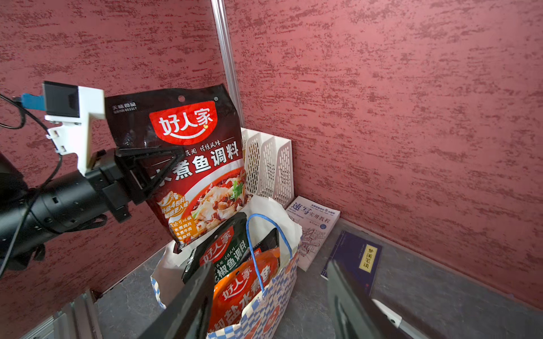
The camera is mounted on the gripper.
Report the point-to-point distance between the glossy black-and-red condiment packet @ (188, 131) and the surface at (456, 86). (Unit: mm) About 539 millimetres
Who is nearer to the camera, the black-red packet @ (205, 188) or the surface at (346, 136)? The black-red packet @ (205, 188)
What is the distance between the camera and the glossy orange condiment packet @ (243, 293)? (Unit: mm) About 360 millimetres
